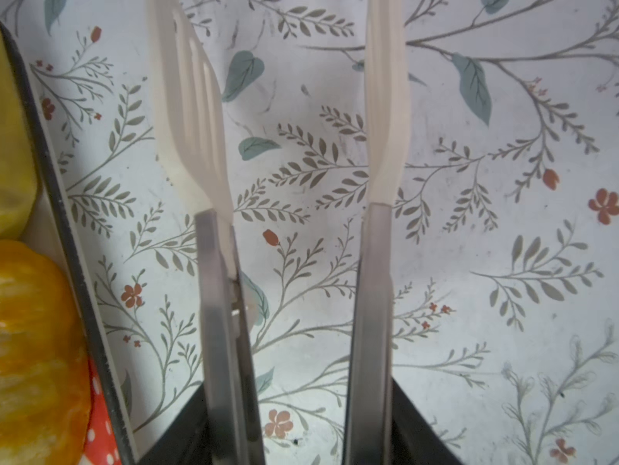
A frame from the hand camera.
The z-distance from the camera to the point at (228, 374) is 6.6 centimetres.
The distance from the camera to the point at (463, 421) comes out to 14.7 centimetres.
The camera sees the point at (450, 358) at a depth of 14.6 centimetres.
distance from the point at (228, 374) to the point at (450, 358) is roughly 13.0 centimetres
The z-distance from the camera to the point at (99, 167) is 14.4 centimetres.
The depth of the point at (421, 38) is 14.5 centimetres.
